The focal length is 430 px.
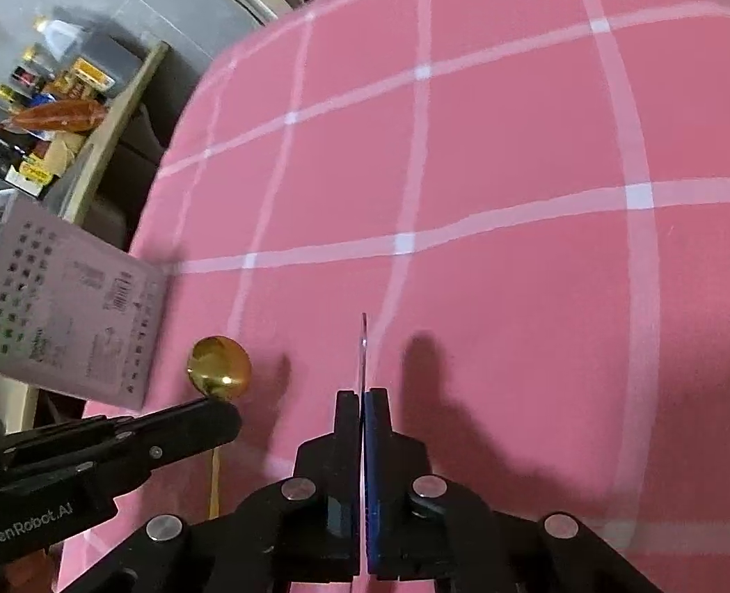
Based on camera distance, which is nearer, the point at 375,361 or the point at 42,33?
the point at 375,361

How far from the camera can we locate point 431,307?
0.535 feet

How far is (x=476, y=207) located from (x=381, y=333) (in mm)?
64

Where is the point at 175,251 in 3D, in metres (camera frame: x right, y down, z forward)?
(-0.145, -0.034, 0.305)

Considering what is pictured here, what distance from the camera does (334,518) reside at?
71 millimetres

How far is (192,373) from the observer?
16.6 cm

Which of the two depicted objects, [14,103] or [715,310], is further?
[14,103]

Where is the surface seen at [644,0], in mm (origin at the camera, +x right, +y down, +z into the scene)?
(140, -145, 139)

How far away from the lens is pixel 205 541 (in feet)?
0.214

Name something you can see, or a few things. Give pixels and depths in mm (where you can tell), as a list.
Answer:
- table (511, 127): 169 mm
- steel knife (363, 344)

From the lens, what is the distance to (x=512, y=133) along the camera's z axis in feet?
0.549

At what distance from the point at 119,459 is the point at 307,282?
12.3 centimetres

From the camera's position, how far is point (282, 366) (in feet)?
0.651

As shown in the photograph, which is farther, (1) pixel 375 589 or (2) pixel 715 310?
(1) pixel 375 589

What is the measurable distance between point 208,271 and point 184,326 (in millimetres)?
40

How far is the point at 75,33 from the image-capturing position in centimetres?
54.9

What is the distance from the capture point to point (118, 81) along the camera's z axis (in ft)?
2.133

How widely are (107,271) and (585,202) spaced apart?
0.905ft
